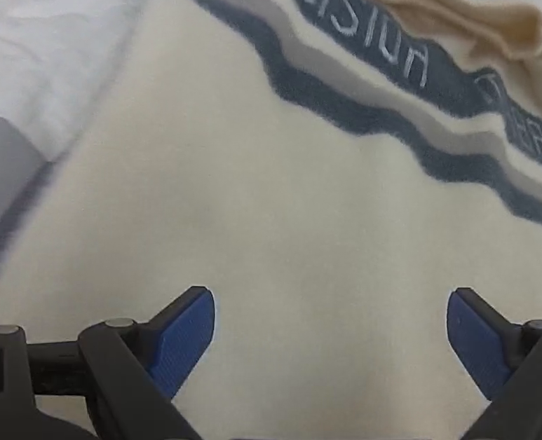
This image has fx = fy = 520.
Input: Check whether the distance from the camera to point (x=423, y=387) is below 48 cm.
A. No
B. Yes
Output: B
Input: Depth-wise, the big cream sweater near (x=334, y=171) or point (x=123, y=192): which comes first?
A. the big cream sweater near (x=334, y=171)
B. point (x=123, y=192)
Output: B
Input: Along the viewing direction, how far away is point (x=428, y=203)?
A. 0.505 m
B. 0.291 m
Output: B
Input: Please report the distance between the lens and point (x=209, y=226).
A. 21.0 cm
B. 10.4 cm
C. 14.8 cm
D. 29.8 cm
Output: A
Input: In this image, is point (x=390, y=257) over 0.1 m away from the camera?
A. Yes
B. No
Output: A
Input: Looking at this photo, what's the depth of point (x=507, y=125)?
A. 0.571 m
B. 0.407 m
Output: B
